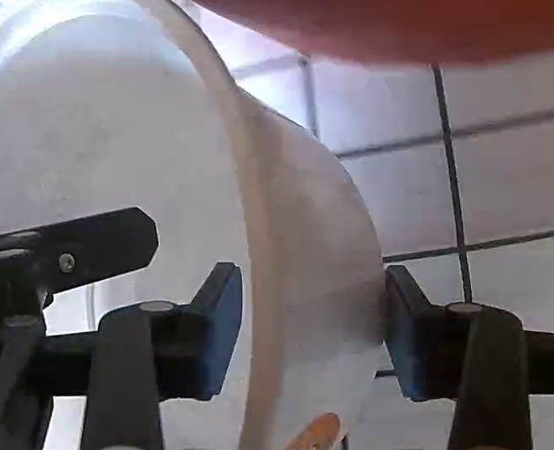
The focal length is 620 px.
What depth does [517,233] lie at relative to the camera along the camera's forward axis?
0.195m

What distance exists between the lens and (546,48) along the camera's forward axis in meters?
0.174

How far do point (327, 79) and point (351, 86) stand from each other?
1.0 centimetres

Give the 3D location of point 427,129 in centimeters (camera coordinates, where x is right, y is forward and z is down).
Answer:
(5.1, 21.0, -3.2)

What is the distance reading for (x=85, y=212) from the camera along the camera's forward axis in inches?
7.00

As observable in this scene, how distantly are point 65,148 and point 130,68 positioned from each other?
0.108 ft

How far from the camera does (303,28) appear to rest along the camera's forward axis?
16.1 centimetres

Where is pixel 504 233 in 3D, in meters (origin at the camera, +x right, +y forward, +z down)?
(0.074, 0.197, 0.004)

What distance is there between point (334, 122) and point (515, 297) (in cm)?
8.9

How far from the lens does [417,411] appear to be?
0.668 ft

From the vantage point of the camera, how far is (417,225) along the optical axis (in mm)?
209

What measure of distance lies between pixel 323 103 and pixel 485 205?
0.070 m

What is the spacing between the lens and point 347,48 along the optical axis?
17.5cm

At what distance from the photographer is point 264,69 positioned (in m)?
0.239

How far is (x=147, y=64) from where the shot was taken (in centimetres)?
14.9

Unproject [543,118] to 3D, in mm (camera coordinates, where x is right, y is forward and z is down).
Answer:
(88, 193, -33)
